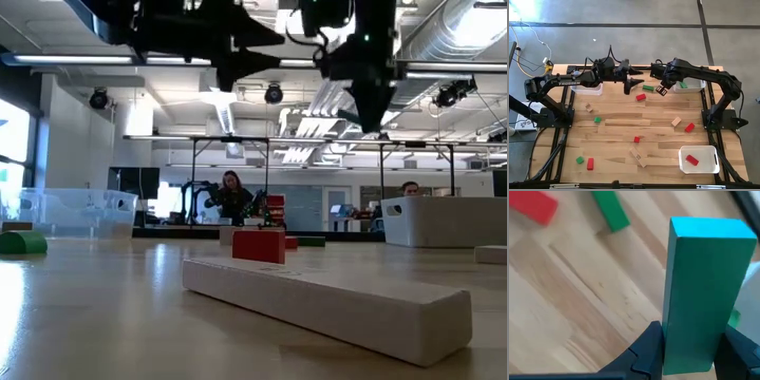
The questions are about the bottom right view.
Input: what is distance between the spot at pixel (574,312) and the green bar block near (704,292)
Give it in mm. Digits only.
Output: 229
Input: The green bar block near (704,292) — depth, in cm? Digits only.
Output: 7.3
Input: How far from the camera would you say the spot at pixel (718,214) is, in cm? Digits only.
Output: 29.8
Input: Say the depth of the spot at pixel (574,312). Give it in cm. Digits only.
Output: 27.8
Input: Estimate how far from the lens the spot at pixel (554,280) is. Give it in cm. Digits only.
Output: 27.0
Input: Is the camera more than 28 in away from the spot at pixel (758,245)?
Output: No
